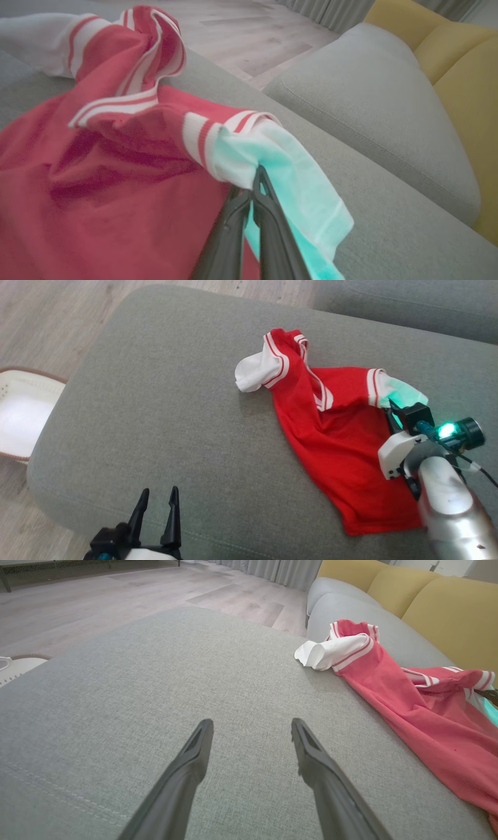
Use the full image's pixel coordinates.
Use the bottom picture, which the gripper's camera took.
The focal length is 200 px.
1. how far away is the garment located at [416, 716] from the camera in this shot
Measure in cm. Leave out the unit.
23
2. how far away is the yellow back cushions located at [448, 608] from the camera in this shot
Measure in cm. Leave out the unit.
97
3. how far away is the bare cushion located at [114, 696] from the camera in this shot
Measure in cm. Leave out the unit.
21
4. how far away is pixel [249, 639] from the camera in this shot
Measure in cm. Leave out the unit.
37
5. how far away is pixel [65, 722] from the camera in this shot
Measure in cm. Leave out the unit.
18
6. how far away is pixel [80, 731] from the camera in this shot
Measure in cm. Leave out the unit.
18
